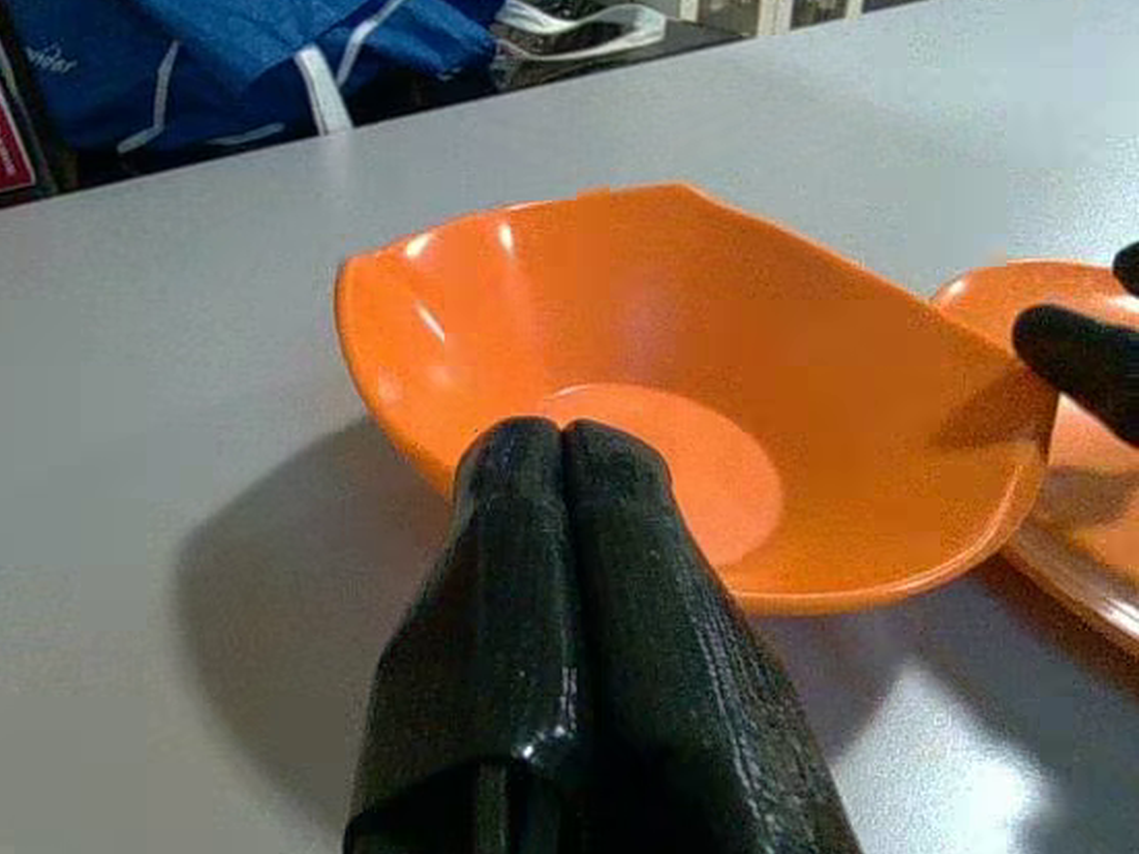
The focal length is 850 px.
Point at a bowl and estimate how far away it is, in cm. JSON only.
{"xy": [484, 336], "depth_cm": 30.1}
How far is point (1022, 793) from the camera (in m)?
0.188
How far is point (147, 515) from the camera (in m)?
0.283
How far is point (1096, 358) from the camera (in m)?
0.214
